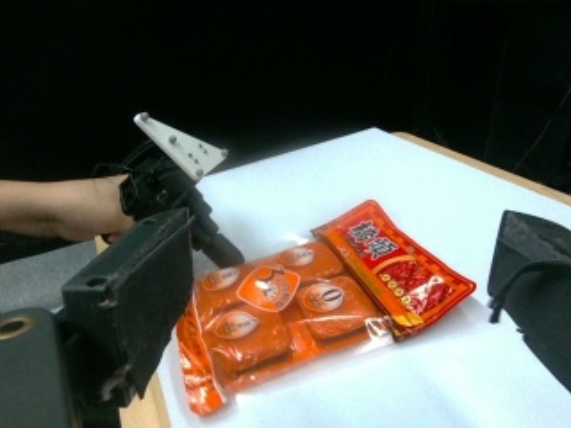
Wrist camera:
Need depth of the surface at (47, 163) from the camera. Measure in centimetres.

115.1

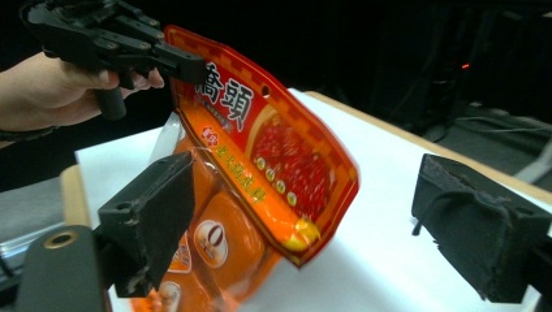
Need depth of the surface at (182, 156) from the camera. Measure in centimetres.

9.2

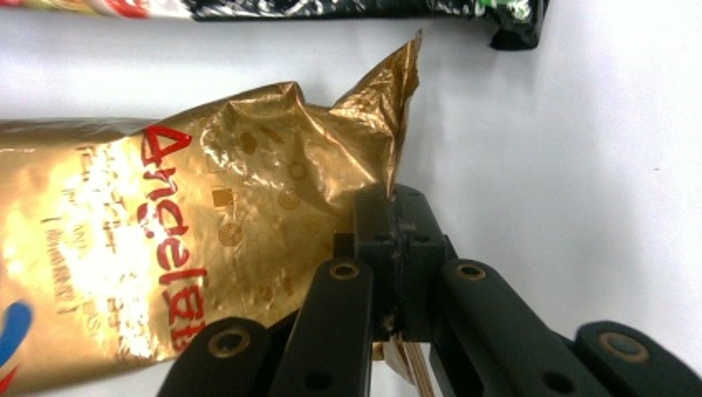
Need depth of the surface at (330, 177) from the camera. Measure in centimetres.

8.9

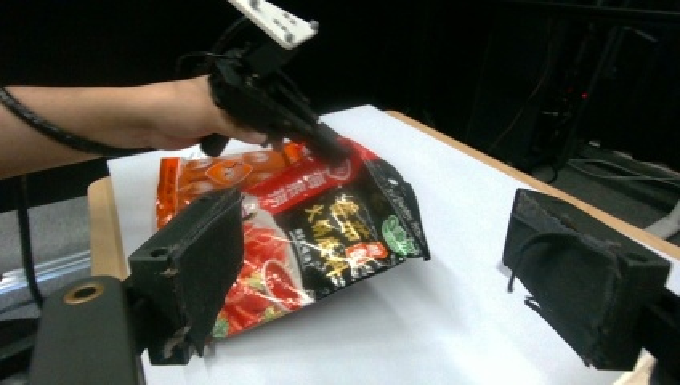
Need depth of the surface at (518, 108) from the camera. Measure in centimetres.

149.3

